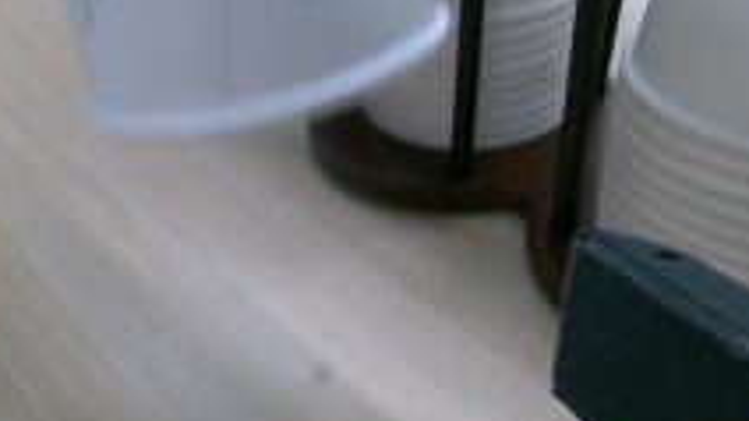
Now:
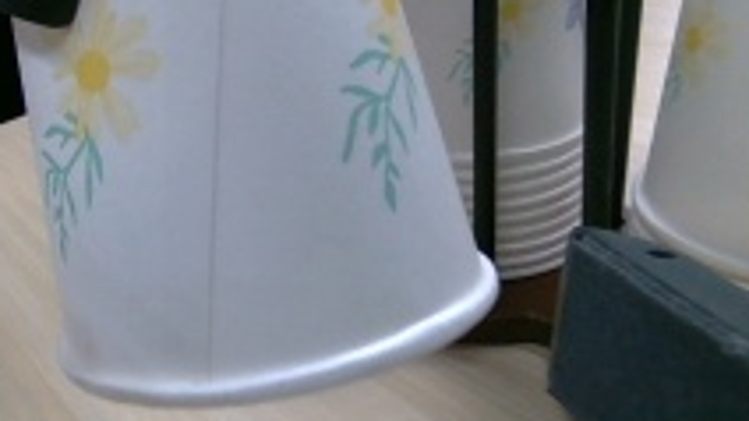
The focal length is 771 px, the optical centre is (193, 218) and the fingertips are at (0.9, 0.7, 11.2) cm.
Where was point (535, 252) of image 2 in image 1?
[517, 121]
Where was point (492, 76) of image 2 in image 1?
out of view
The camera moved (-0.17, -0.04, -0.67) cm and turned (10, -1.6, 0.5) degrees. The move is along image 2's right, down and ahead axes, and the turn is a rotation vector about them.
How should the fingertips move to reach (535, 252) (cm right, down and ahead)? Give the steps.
In image 1: (517, 121)
Lens distortion: small
Corrected for the turn = (517, 121) rotated by (-10, 1.6, -0.5) degrees = (540, 253)
Disparity in x = 540 − 535 = 5 px, too small to triangulate
Estimated depth ≈ 24.5 cm
Right of the camera = (x − centre x) × depth / focal length = (535 − 193) × 24.5 / 771 = 10.9 cm
Down from the camera = (y − centre y) × depth / focal length = (252 − 218) × 24.5 / 771 = 1.1 cm
From the fingertips = (right, down, depth) − fingertips = (10.9, 1.1, 24.5) − (0.9, 0.7, 11.2) = (10.0, 0.4, 13.3) cm
Is that point where the fingertips would close? no
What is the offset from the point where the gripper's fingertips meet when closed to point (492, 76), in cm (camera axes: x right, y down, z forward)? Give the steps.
In image 1: out of view, so can't triangulate
Estimated depth ≈ 20.8 cm
Right of the camera = (x − centre x) × depth / focal length = (492 − 193) × 20.8 / 771 = 8.1 cm
Down from the camera = (y − centre y) × depth / focal length = (76 − 218) × 20.8 / 771 = -3.8 cm
From the fingertips = (right, down, depth) − fingertips = (8.1, -3.8, 20.8) − (0.9, 0.7, 11.2) = (7.2, -4.5, 9.6) cm
Is that point where the fingertips would close? no
